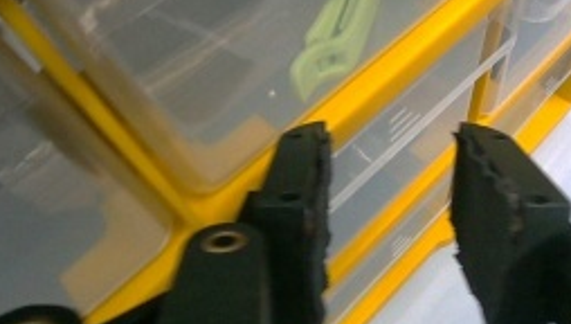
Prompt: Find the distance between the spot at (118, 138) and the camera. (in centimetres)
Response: 9.7 centimetres

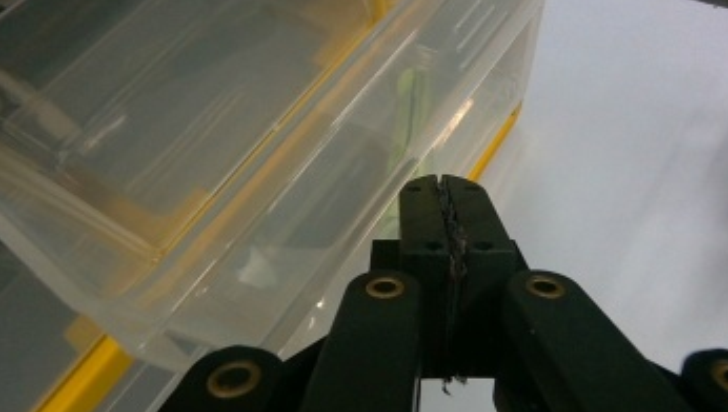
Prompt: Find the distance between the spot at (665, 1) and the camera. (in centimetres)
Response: 42.8 centimetres

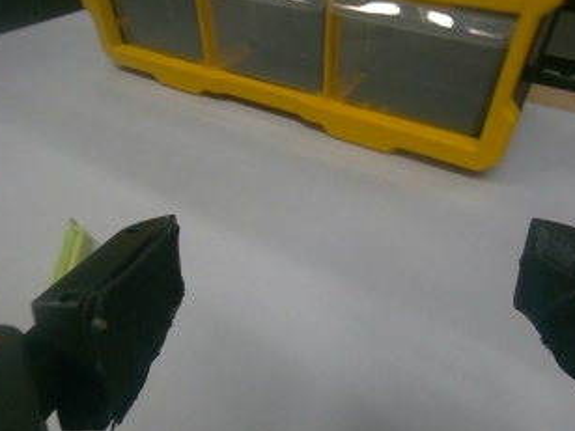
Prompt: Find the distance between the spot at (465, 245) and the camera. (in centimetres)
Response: 23.6 centimetres

